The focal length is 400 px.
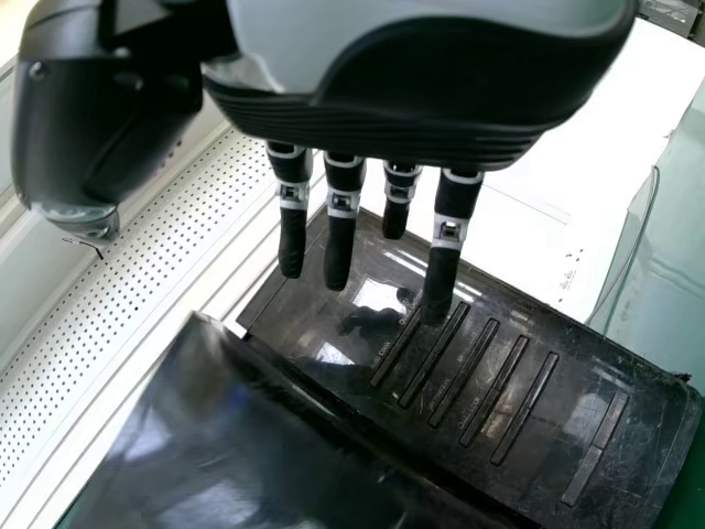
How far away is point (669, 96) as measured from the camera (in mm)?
744

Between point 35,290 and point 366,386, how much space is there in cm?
95.9

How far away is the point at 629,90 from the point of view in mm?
779

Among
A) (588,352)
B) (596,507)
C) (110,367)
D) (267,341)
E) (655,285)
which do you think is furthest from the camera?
(110,367)

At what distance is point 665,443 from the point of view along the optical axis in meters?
0.15

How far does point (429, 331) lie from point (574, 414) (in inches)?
3.37

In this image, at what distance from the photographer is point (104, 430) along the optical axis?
0.62 m

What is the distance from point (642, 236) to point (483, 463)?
0.59 m

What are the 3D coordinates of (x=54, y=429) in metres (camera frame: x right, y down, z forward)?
(-0.658, 0.402, 0.626)

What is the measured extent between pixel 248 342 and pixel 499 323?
144 mm

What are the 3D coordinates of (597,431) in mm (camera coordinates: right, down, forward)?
(111, 93, 160)

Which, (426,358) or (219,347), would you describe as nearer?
(426,358)

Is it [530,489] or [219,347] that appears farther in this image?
[219,347]

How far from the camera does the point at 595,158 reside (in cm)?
72.7

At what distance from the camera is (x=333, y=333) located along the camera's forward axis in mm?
212

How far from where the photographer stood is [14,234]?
65.0 centimetres

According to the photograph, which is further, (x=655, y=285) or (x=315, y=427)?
(x=655, y=285)

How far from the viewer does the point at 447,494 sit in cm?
17.3

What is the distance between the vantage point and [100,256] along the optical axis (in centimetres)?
83.5

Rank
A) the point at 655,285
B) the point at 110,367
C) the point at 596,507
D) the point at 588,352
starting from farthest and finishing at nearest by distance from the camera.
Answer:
the point at 110,367, the point at 655,285, the point at 588,352, the point at 596,507

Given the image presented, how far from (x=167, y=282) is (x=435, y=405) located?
757 millimetres

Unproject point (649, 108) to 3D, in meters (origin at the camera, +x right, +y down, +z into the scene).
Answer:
(0.638, -0.294, 0.744)
